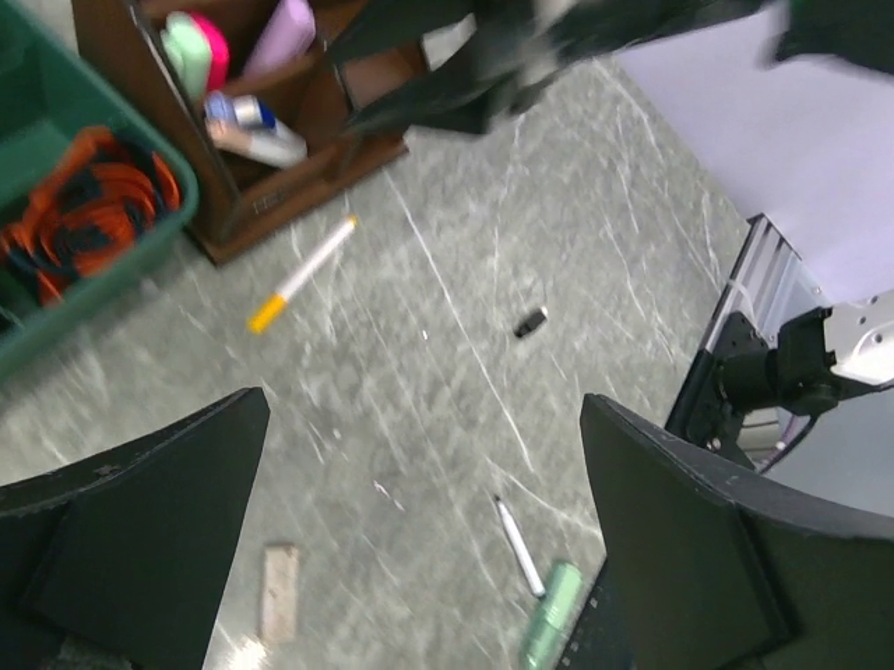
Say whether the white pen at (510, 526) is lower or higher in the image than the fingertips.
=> lower
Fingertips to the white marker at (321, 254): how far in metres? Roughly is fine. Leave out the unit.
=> 0.30
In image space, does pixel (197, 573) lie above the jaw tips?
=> no
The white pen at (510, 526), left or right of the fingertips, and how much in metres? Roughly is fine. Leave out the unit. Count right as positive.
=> 0.06
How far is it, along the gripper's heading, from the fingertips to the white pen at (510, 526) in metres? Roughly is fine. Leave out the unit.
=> 0.08
